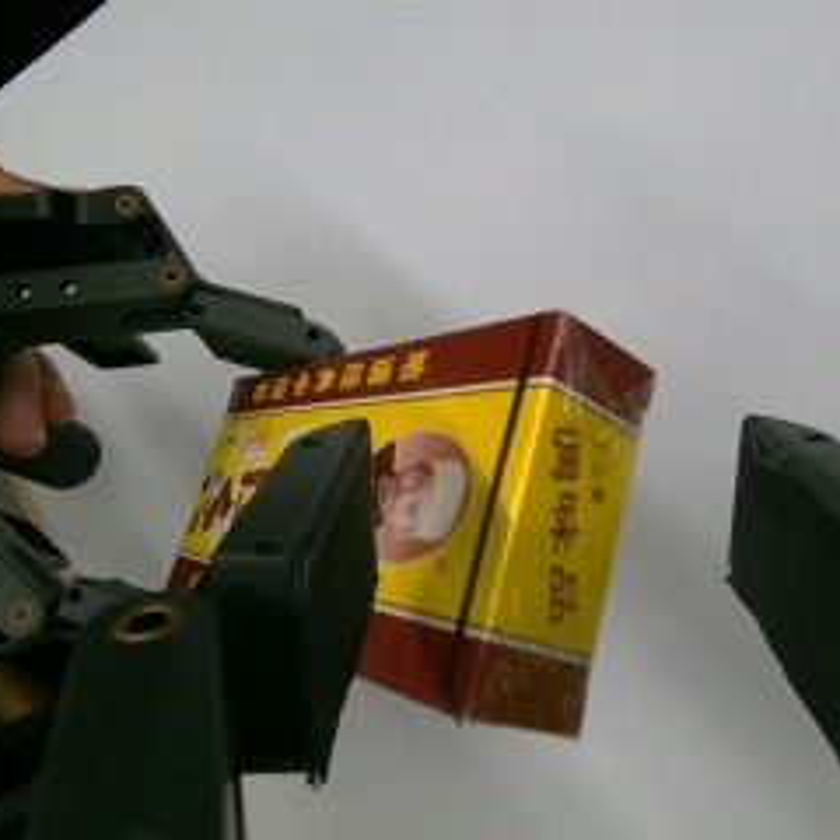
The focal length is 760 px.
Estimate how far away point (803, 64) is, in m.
0.305
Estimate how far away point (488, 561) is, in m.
0.108
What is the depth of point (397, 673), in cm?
11.4
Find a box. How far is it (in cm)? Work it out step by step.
Position in the image: (502, 407)
Opposite edges: (370, 678), (442, 336)
Size in pixels = sqrt((442 - 370)**2 + (678 - 336)**2) = 349 px
Actual size ~ 5.9 cm
Depth = focal length * actual size / size in pixels = 760 * 5.9 / 349 = 12.8 cm
